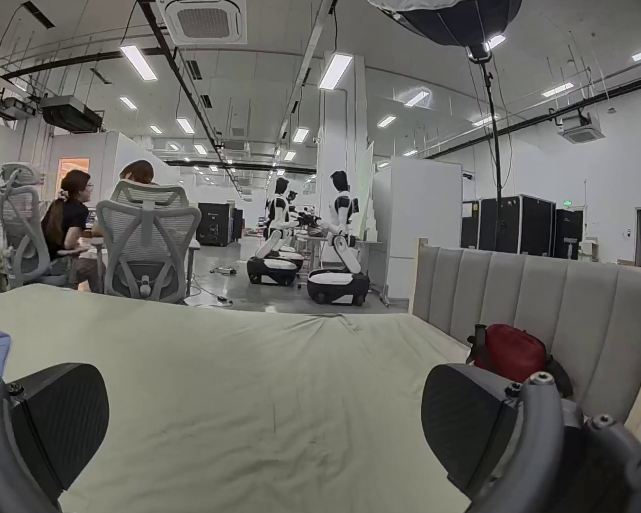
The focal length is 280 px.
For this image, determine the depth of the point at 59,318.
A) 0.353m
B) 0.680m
B
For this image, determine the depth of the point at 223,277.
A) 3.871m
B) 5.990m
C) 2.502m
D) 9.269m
A
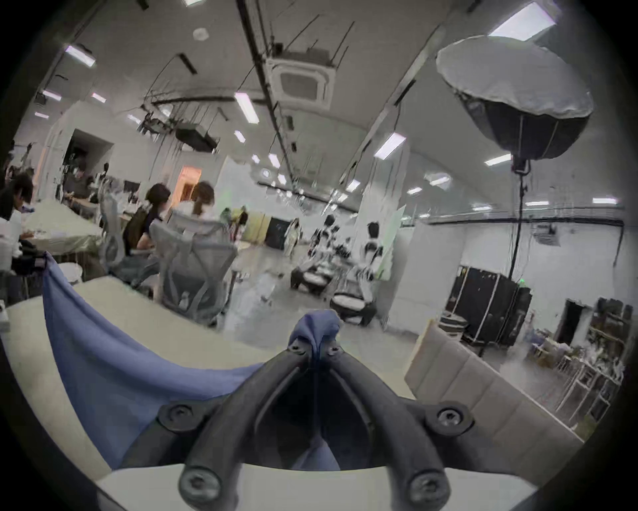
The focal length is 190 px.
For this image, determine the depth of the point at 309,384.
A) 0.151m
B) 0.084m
B
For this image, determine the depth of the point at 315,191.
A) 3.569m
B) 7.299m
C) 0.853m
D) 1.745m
B
